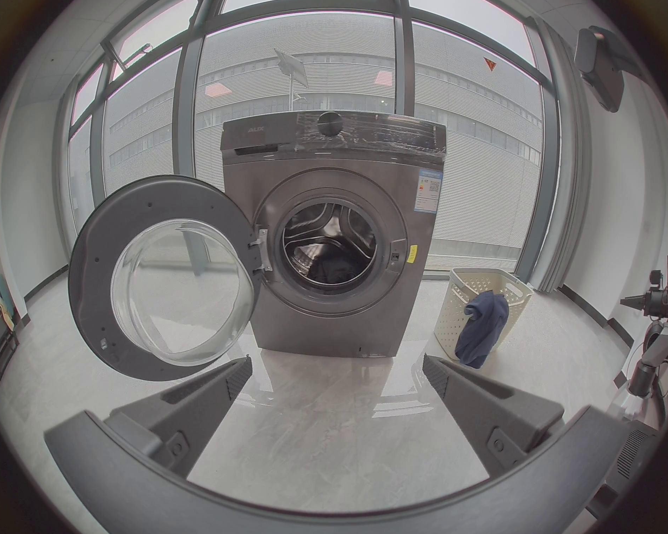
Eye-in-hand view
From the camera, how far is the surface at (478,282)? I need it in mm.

770

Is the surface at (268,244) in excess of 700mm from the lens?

No

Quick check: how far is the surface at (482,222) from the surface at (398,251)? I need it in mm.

1292

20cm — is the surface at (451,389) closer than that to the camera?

Yes

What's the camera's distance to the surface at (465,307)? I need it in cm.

55.2

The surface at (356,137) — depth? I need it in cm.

36.8

